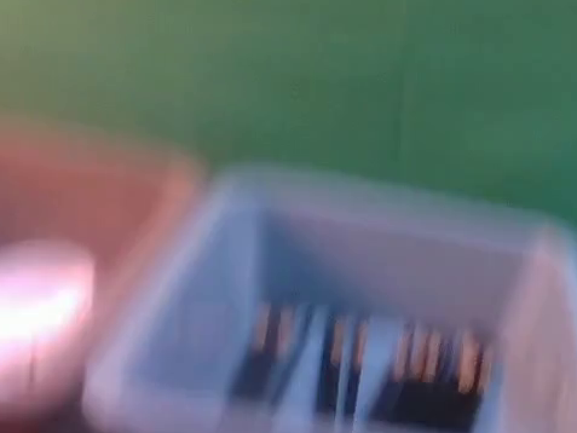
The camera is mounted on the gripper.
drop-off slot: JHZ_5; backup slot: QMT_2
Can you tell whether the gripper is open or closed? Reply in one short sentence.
No, the gripper's jaws can't be clearly made out in this photo, so I can't tell.
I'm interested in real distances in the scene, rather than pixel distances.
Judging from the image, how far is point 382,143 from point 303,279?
0.100 metres.
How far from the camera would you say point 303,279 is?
0.701 metres.
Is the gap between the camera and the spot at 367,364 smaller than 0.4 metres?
No.
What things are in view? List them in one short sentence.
There is a pale grey-blue bin holding dark items with orange-tan tips, a reddish-brown container, a bright pinkish-white object and a green surface behind them.
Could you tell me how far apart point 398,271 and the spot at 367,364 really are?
0.066 metres.
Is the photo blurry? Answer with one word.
Yes
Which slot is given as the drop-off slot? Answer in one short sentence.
The drop-off slot is JHZ_5.
